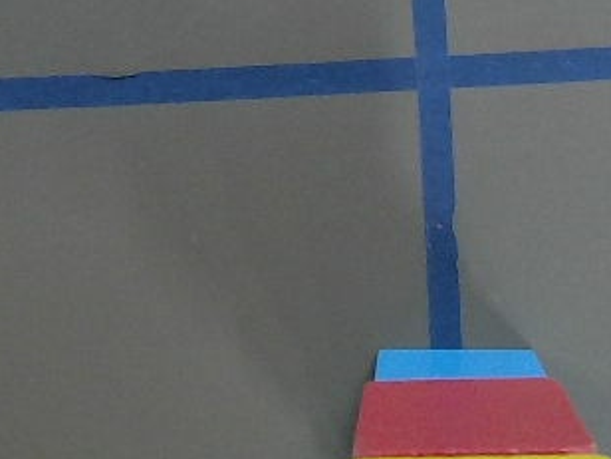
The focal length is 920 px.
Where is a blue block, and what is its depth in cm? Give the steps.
Location: (397, 362)
Opposite edges: (377, 365), (542, 365)
Apparent size = 542 - 377 = 165 px
True size ≈ 4.8 cm
Distance from the camera = focal length * true size / apparent size = 920 * 4.8 / 165 = 26.8 cm
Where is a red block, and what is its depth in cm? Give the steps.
Location: (477, 416)
Opposite edges: (359, 420), (577, 415)
Apparent size = sqrt((577 - 359)^2 + (420 - 415)^2) = 218 px
True size ≈ 5.1 cm
Distance from the camera = focal length * true size / apparent size = 920 * 5.1 / 218 = 21.5 cm
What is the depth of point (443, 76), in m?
0.281
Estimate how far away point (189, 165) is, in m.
0.283
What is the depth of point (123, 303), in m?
0.285
